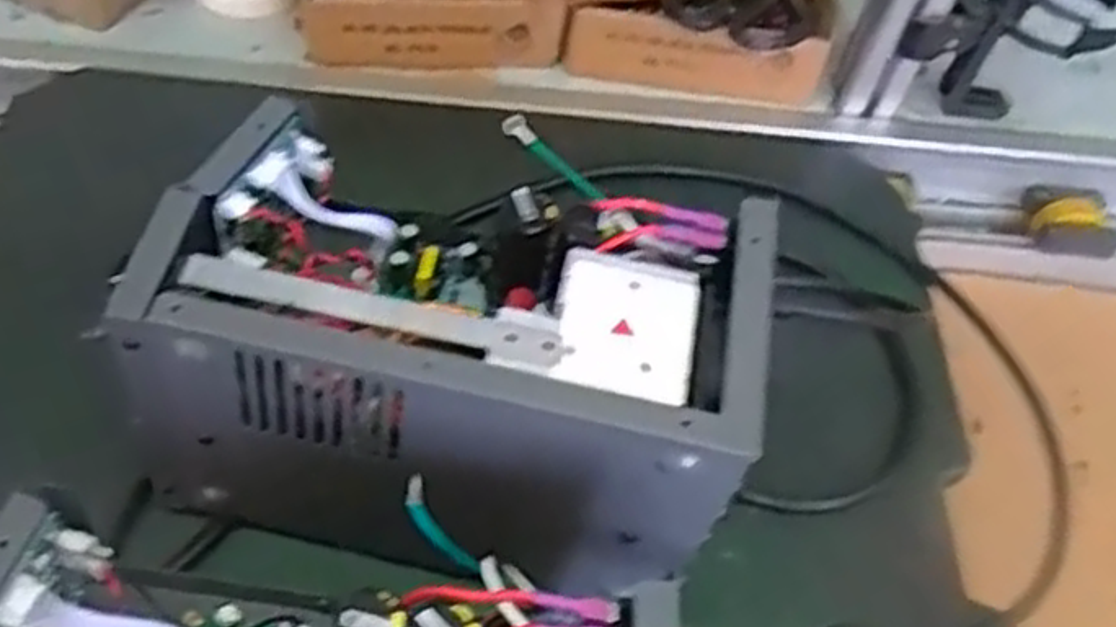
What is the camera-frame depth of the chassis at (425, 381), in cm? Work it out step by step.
Opposite edges: (107, 295), (763, 430)
Actual size across the line of sight ≈ 30.9 cm
Size in pixels = √((763 − 107)² + (430 − 295)²) = 670 px
Focal length ≈ 1120 px
Distance = focal length × actual size ÷ size in pixels = 1120 × 30.9 ÷ 670 = 51.7 cm
